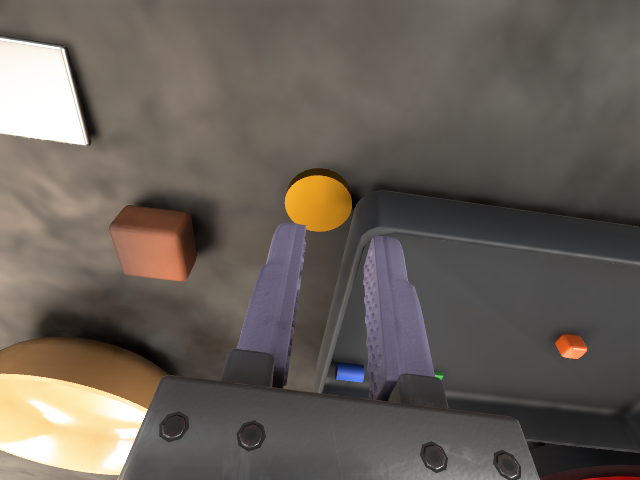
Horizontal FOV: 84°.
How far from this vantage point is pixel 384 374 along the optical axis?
8.5 centimetres

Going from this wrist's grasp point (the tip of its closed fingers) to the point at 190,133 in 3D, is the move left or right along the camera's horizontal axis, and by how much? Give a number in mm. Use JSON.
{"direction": "left", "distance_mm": 56}

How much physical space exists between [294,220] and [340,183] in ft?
0.09

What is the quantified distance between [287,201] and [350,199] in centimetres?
2.6

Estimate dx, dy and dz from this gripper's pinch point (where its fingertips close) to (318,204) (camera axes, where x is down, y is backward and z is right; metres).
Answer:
(-0.017, -0.018, -0.007)

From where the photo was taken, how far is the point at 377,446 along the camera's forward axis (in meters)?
0.06

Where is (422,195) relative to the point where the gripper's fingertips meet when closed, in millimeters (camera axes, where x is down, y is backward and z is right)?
(-21, -20, 37)

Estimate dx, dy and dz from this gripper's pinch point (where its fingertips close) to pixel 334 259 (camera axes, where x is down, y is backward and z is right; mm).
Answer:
(7, -45, 1)

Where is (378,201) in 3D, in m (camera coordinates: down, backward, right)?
(-0.014, -0.133, 0.022)

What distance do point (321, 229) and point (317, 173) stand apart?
0.088 ft

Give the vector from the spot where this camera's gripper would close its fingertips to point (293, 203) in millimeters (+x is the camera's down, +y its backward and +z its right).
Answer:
(-18, -18, -17)

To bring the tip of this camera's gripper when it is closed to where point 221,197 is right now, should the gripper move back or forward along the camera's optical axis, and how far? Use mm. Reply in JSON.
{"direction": "forward", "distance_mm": 25}

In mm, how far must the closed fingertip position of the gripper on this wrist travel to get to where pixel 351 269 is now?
11

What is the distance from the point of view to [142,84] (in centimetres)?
12.6

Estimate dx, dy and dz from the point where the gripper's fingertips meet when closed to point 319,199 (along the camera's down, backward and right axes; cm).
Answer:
(-1.9, -1.6, -0.6)

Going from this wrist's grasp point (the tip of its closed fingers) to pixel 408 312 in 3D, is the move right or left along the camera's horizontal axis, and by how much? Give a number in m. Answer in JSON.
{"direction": "right", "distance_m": 0.018}

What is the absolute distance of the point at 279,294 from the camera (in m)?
0.10

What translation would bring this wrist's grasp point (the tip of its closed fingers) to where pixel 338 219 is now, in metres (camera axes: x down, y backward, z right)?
(-0.011, -0.022, 0.002)

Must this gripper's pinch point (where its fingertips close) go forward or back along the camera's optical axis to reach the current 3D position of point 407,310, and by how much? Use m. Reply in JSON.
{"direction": "back", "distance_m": 0.032}

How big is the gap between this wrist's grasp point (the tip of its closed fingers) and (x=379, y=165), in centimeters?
3.9
